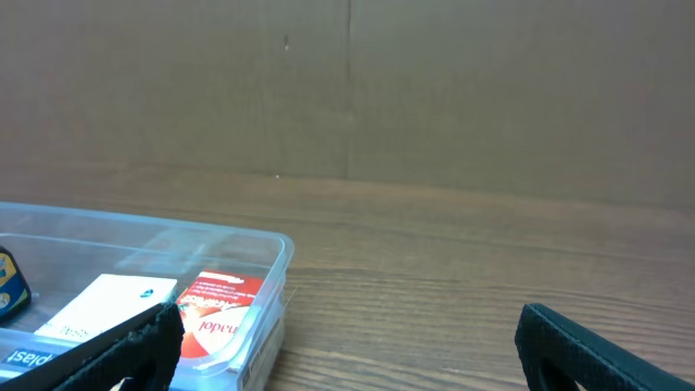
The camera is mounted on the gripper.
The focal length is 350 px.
left or right for the container at [71, 244]
Format: JSON
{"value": "left"}

In the approach direction, what's the distance between the fingertips and the container at [71, 244], in cm? Format: JSON
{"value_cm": 21.2}

